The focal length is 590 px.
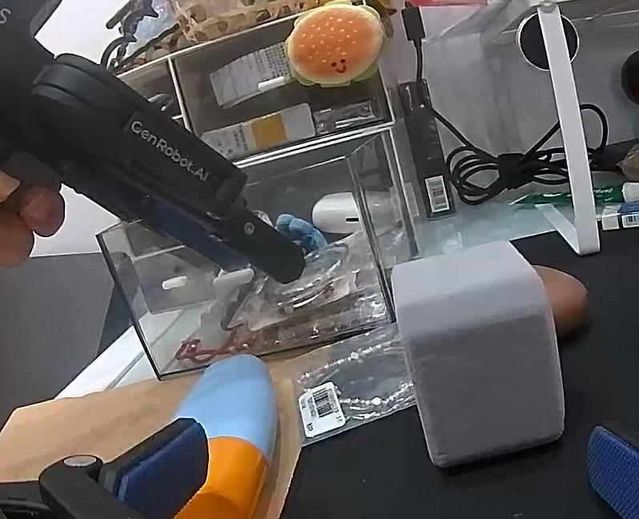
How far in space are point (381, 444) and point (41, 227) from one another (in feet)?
0.522

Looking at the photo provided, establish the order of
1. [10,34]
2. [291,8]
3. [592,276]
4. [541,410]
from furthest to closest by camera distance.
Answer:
[291,8] > [592,276] > [10,34] > [541,410]

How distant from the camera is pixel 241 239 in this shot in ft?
0.770

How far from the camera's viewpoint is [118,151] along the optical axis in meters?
0.193

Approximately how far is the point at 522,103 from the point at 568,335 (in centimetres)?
37.2

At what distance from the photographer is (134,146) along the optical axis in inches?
7.66

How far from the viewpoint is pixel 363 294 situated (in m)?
0.284

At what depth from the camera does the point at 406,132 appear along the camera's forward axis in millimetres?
470

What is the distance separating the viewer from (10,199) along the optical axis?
0.688ft

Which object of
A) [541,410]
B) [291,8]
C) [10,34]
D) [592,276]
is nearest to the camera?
[541,410]

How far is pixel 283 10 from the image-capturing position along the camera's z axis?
1.321 feet

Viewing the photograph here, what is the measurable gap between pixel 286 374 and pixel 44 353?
1.220ft

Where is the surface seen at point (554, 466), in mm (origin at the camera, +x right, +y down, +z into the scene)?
(65, 58, 151)

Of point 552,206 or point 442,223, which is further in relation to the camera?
point 442,223

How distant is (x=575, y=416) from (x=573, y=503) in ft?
0.138

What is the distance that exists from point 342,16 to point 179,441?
1.013 feet

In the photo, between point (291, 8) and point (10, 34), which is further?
point (291, 8)

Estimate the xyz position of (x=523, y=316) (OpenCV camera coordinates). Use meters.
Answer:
(0.052, 0.015, 0.146)

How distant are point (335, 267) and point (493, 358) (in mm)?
142

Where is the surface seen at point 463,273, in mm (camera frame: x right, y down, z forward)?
(41, 4, 165)

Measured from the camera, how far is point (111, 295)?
54.6 centimetres

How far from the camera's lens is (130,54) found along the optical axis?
453mm
